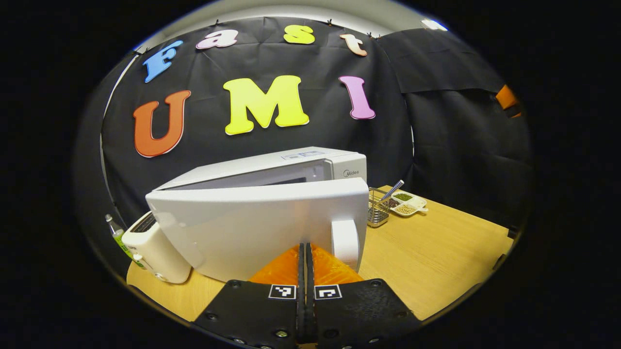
camera-to-pixel (414,120) minus camera-to-pixel (312,280) (millimeters)? Format: JSON
Answer: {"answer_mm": 666}
